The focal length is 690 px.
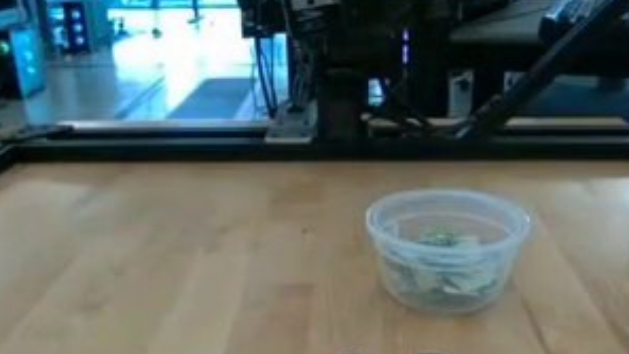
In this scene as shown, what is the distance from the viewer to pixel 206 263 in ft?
1.688

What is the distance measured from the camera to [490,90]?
1210 mm

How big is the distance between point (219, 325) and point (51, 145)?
1.412 ft

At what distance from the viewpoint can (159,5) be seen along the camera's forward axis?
14.483ft

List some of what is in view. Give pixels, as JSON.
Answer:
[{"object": "cup", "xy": [445, 249]}]

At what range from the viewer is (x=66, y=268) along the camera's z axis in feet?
1.675

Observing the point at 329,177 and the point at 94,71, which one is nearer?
the point at 329,177

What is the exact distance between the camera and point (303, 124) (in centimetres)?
80.1

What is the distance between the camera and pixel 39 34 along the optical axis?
14.181ft

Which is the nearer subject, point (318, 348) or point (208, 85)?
point (318, 348)

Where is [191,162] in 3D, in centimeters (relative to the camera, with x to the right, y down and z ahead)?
(-13.3, -1.4, 75.2)

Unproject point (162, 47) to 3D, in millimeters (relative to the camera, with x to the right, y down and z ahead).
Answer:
(-1035, -862, 4803)

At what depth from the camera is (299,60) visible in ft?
2.480

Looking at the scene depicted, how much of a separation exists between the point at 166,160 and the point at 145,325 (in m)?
0.351

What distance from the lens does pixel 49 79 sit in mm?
4146

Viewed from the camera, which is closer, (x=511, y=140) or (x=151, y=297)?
(x=151, y=297)

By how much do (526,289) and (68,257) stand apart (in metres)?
0.342

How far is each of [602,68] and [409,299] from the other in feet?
2.675
